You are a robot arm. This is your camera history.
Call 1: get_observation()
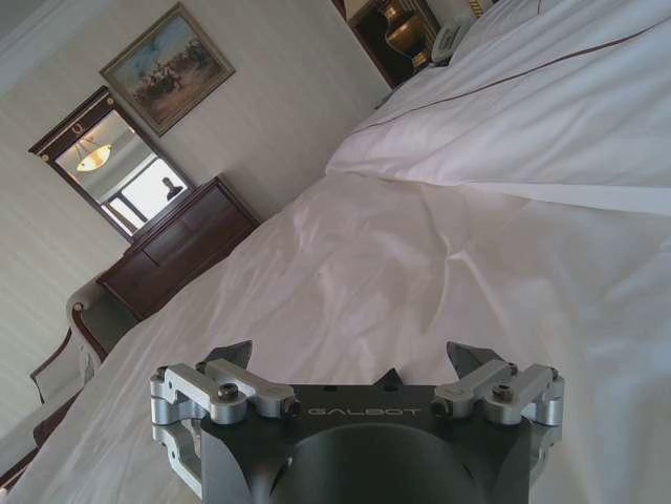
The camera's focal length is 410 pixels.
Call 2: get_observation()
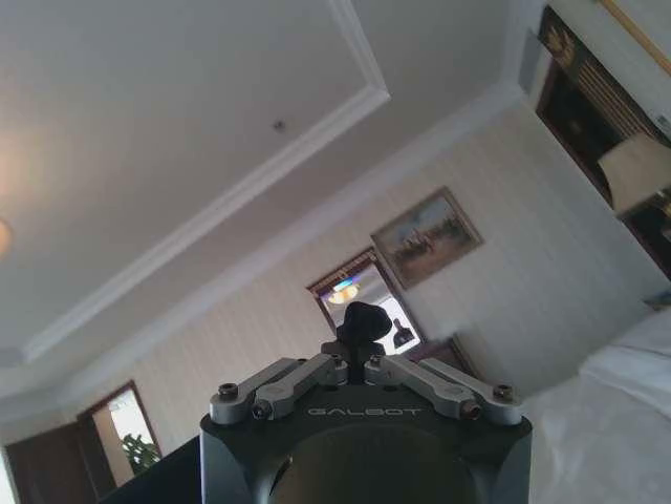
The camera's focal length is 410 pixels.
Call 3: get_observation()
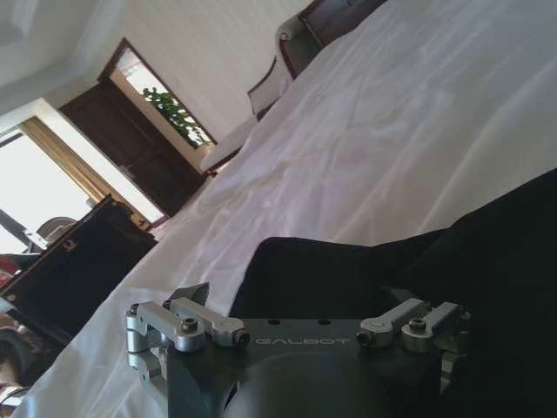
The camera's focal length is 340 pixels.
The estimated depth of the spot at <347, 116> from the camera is 0.53 m.
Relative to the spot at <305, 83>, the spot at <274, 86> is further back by 2.48 m.
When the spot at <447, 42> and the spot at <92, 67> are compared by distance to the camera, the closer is the spot at <447, 42>.
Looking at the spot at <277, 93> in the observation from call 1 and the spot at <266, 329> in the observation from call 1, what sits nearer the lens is the spot at <266, 329> in the observation from call 1.
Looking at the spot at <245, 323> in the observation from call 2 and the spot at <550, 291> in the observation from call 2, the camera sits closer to the spot at <550, 291> in the observation from call 2.
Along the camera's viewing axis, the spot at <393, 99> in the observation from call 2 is 2.93 m out.
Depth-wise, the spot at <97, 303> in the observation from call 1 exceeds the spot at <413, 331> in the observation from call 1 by 2.45 m.
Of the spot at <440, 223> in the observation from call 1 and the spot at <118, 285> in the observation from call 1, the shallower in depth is the spot at <440, 223> in the observation from call 1.
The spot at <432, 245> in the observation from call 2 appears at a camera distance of 3.56 m.
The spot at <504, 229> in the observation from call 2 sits 3.39 m from the camera.
